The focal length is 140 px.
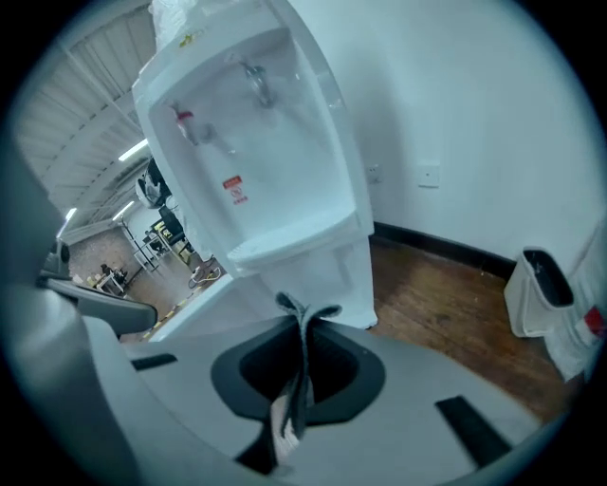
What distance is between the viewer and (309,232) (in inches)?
8.29

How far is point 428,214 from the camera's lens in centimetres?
52.5

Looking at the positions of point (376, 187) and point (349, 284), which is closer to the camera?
point (349, 284)

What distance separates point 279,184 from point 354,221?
0.13 m

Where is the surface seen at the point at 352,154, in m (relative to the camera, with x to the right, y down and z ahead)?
(0.066, -0.121, 0.174)

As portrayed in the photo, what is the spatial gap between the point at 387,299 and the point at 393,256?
0.829ft

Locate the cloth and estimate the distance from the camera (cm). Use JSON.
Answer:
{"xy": [302, 327], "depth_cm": 8.7}

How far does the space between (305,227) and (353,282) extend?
23.3cm

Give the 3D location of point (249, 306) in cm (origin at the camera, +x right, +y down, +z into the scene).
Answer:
(-13.6, 16.1, 32.8)

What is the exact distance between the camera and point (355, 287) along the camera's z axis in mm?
376

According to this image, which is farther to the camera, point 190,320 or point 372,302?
point 372,302

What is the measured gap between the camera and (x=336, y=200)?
0.711 feet

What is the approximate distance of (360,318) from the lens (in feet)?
1.44

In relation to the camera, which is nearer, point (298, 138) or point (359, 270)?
point (298, 138)

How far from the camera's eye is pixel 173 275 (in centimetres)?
164.2

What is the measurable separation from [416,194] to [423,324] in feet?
1.74

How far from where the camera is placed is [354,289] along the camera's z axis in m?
0.38

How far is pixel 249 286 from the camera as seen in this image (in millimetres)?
316
